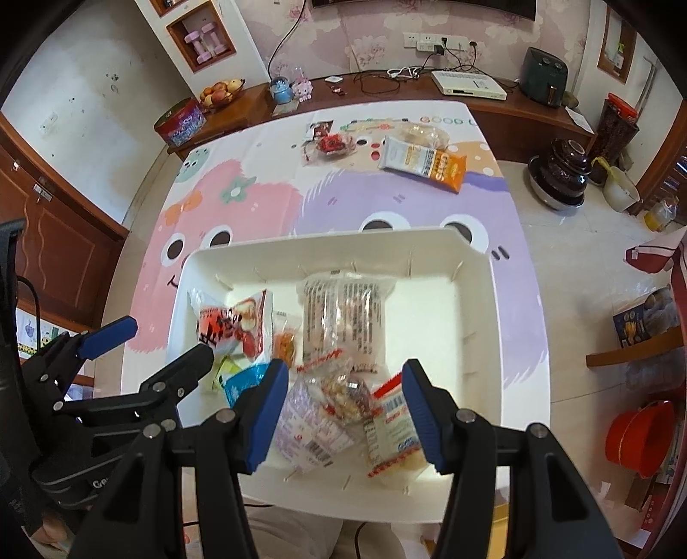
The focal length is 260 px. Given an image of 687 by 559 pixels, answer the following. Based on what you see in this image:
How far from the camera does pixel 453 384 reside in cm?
24.3

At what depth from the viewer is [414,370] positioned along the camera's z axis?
0.108 m

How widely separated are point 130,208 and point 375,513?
2486mm

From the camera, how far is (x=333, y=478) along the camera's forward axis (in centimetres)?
22.5

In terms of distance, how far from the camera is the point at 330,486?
0.206 metres

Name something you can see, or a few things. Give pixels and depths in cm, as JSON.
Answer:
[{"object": "white bin", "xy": [481, 301], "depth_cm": 21.0}, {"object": "snack tray", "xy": [481, 327], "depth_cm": 20.8}]

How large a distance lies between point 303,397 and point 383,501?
121 mm

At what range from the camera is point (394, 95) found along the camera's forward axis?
895 millimetres

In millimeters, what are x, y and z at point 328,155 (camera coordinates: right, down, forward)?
(-26, -234, 391)

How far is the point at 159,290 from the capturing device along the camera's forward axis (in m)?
0.374

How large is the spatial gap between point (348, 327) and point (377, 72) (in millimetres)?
1456

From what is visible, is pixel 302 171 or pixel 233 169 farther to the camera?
pixel 233 169

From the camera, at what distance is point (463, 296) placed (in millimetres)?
260

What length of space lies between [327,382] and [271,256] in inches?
5.59

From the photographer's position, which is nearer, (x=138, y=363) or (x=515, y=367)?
(x=515, y=367)

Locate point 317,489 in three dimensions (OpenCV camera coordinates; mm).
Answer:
(-26, 182, 197)

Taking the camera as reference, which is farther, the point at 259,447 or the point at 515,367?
the point at 515,367

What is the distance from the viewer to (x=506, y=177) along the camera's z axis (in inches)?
42.02
